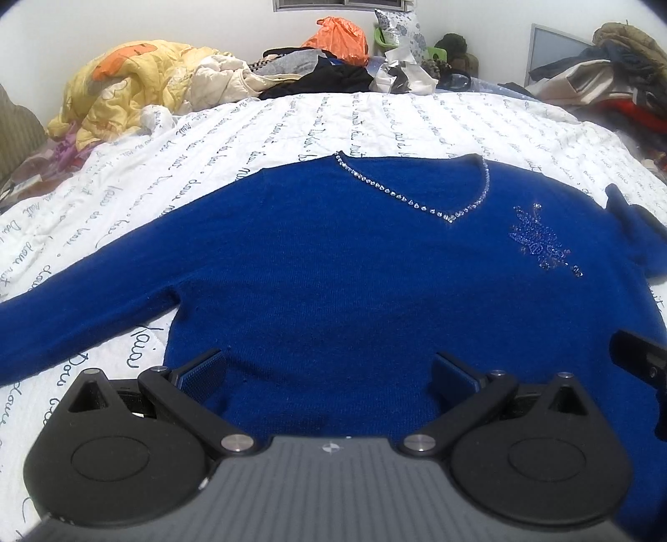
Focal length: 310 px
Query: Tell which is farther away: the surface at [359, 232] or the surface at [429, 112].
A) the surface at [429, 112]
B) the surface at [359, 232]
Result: A) the surface at [429, 112]
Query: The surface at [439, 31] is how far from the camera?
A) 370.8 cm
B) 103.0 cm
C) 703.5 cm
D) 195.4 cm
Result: D) 195.4 cm
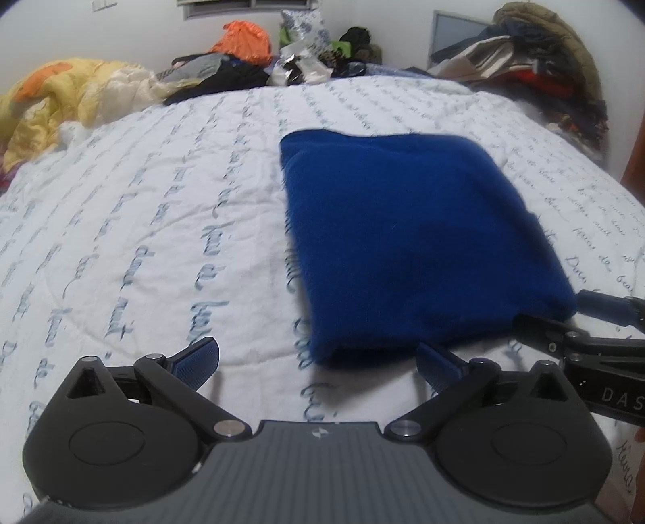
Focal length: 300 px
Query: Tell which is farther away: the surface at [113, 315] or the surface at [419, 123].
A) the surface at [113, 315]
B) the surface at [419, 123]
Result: B) the surface at [419, 123]
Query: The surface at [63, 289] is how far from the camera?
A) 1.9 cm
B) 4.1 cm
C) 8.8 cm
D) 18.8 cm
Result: D) 18.8 cm
